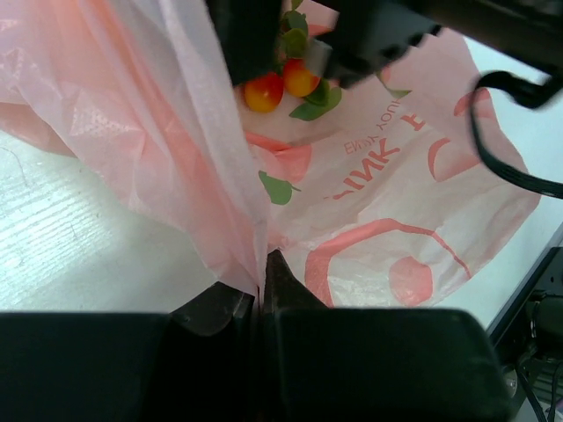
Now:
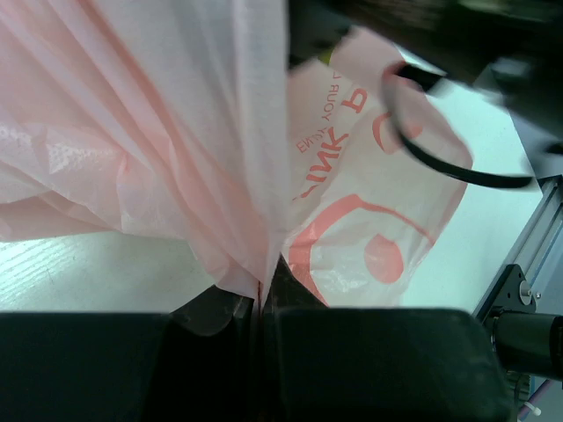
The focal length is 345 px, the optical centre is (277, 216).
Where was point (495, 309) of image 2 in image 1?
[537, 292]
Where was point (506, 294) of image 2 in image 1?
[549, 278]
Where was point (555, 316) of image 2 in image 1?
out of view
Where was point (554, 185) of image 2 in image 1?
out of view
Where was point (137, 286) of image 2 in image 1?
[161, 248]
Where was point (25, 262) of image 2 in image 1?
[51, 218]
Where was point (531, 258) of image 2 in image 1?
out of view
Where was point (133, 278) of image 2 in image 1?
[156, 239]
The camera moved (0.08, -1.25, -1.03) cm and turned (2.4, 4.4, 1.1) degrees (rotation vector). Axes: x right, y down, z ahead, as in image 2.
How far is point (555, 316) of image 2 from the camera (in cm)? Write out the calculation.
Match in image 1: out of view, so can't triangulate
Depth by eye ≈ 32.7 cm
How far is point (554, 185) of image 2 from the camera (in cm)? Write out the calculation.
Match in image 1: out of view, so can't triangulate
Depth by eye ≈ 52.5 cm
